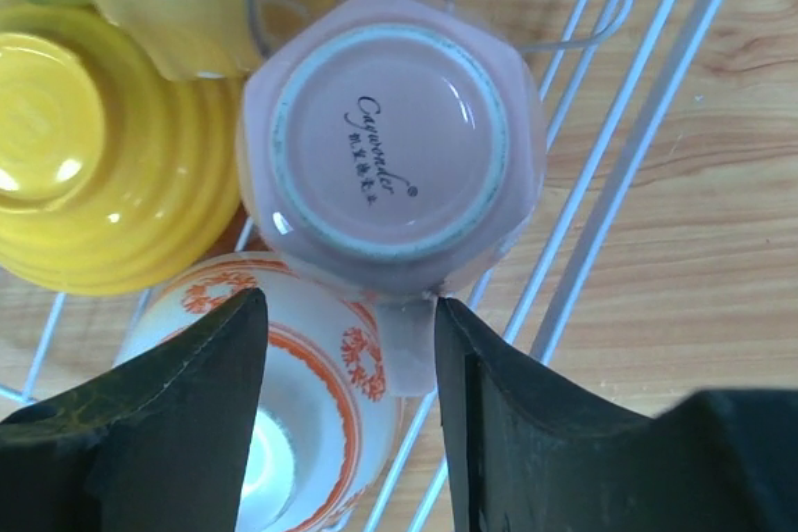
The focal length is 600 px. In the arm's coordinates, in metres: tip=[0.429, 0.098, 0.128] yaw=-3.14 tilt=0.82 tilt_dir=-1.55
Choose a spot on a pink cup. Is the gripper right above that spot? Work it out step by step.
Pink cup: pixel (393, 139)
Going straight down, the gripper lands at: (364, 259)
Offset right in the picture ≈ 0.011 m
Offset up in the picture ≈ 0.038 m
Picture right, in the arm's axes = (cos(yaw), sin(yaw)) = (cos(-3.14), sin(-3.14)) = (-1.000, -0.002)
Picture up, in the arm's axes = (-sin(yaw), cos(yaw)) = (0.002, -1.000)
Move = offset right × picture right + offset up × picture up = 0.011 × (-1.000, -0.002) + 0.038 × (0.002, -1.000) = (-0.011, -0.038) m
New position = tip + move = (0.429, 0.098) + (-0.011, -0.038) = (0.418, 0.060) m
Length of the move = √((-0.011)² + (-0.038)²) = 0.040 m
Lined up (within 0.02 m)? 0.040 ≥ 0.02, so no
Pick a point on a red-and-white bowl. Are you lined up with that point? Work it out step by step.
Red-and-white bowl: pixel (324, 389)
Going straight down, the gripper lands at: (364, 259)
Offset right in the picture ≈ -0.011 m
Offset up in the picture ≈ -0.036 m
Picture right, in the arm's axes = (cos(yaw), sin(yaw)) = (cos(-3.14), sin(-3.14)) = (-1.000, -0.002)
Picture up, in the arm's axes = (-sin(yaw), cos(yaw)) = (0.002, -1.000)
Move = offset right × picture right + offset up × picture up = -0.011 × (-1.000, -0.002) + (-0.036) × (0.002, -1.000) = (0.011, 0.036) m
New position = tip + move = (0.429, 0.098) + (0.011, 0.036) = (0.440, 0.134) m
Length of the move = √(0.011² + 0.036²) = 0.038 m
Lined up (within 0.02 m)? 0.038 ≥ 0.02, so no
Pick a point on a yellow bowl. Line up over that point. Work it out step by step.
Yellow bowl: pixel (53, 167)
Going straight down, the gripper lands at: (364, 259)
Offset right in the picture ≈ -0.093 m
Offset up in the picture ≈ 0.036 m
Picture right, in the arm's axes = (cos(yaw), sin(yaw)) = (cos(-3.14), sin(-3.14)) = (-1.000, -0.002)
Picture up, in the arm's axes = (-sin(yaw), cos(yaw)) = (0.002, -1.000)
Move = offset right × picture right + offset up × picture up = -0.093 × (-1.000, -0.002) + 0.036 × (0.002, -1.000) = (0.093, -0.036) m
New position = tip + move = (0.429, 0.098) + (0.093, -0.036) = (0.522, 0.062) m
Length of the move = √(0.093² + (-0.036)²) = 0.100 m
Lined up before moving (within 0.02 m)? 0.100 ≥ 0.02, so no
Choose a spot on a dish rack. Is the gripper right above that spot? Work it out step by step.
Dish rack: pixel (619, 139)
Going straight down, the gripper lands at: (364, 259)
Offset right in the picture ≈ 0.108 m
Offset up in the picture ≈ 0.051 m
Picture right, in the arm's axes = (cos(yaw), sin(yaw)) = (cos(-3.14), sin(-3.14)) = (-1.000, -0.002)
Picture up, in the arm's axes = (-sin(yaw), cos(yaw)) = (0.002, -1.000)
Move = offset right × picture right + offset up × picture up = 0.108 × (-1.000, -0.002) + 0.051 × (0.002, -1.000) = (-0.108, -0.051) m
New position = tip + move = (0.429, 0.098) + (-0.108, -0.051) = (0.321, 0.047) m
Length of the move = √((-0.108)² + (-0.051)²) = 0.119 m
Lined up (within 0.02 m)? 0.119 ≥ 0.02, so no
